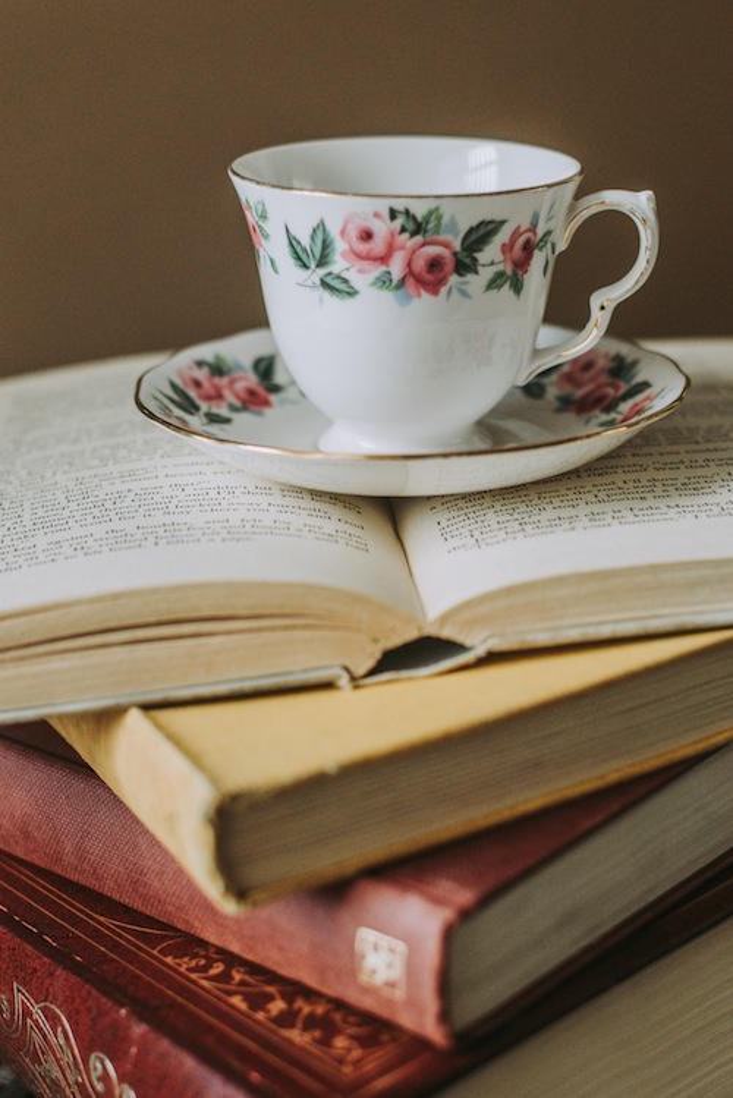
1. In this picture, how far from the camera is the teacup seen at 420,277? Tell me briefly.
407 millimeters.
2. Which is the more distant of the white saucer seen at 518,430 and point 128,582? Tell me briefly.
The white saucer seen at 518,430.
3. Say whether the cup handle is located less than 300 millimeters from the camera that shot this. Write 1 for yes and 0 for no.
0
4. Could you figure out which of point 271,198 and point 298,815 is farther away? Tell me briefly.
It's point 271,198.
5. Where along the depth axis is point 104,506, counting from the camera? Tell me briefly.
About 410 millimeters from the camera.
